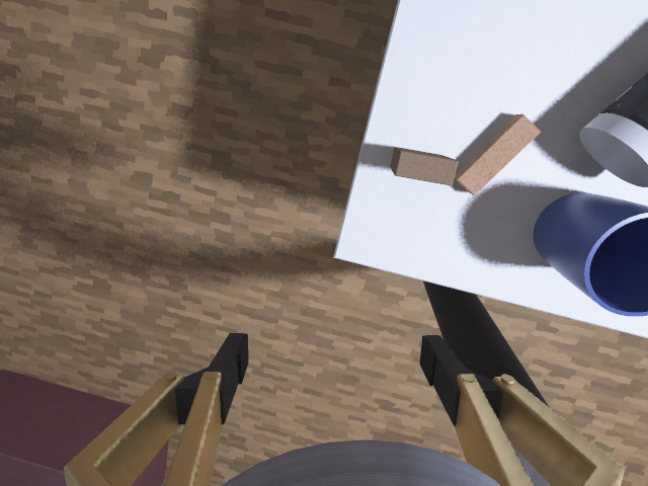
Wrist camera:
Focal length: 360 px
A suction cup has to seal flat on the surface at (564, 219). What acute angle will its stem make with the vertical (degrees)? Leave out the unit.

88

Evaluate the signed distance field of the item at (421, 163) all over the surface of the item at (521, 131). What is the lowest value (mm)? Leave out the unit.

15

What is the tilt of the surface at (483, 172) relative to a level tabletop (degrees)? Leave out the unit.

0

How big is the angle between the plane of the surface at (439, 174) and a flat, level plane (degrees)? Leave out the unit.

0

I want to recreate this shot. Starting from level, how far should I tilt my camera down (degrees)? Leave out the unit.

71

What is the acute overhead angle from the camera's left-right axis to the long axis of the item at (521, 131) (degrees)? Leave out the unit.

49

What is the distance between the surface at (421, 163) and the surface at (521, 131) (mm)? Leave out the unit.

107

